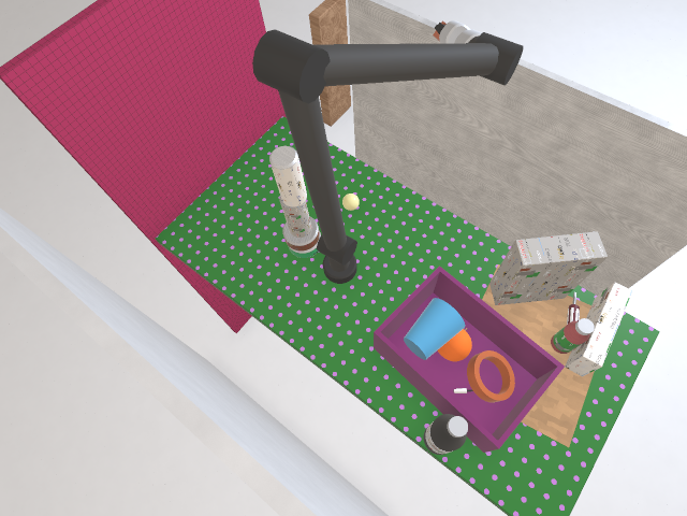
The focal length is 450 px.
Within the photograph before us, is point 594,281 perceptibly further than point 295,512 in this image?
Yes

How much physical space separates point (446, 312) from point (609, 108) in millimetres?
646

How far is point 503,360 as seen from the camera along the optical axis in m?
0.930

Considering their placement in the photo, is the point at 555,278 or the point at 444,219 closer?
the point at 555,278

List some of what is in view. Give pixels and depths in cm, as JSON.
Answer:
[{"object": "box", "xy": [603, 330], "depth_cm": 88.7}, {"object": "bottle", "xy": [572, 335], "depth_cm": 88.2}, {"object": "can", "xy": [297, 219], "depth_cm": 97.1}]

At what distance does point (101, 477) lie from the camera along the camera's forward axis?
1.650 m

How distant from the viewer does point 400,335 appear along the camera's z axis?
3.267 ft

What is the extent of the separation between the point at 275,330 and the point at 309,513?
642 mm

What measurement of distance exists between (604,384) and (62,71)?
46.36 inches

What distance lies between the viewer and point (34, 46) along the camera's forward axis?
706 millimetres

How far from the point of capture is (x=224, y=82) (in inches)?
41.53

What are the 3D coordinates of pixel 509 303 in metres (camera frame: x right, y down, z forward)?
(0.376, 0.103, 1.014)

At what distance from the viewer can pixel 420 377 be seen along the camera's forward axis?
2.802 ft

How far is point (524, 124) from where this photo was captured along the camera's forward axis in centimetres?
123.3

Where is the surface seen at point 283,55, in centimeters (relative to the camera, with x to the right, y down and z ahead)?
(-6.5, -22.2, 49.0)

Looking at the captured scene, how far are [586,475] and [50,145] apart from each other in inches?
107.91

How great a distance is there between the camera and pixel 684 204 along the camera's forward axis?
1.110 metres
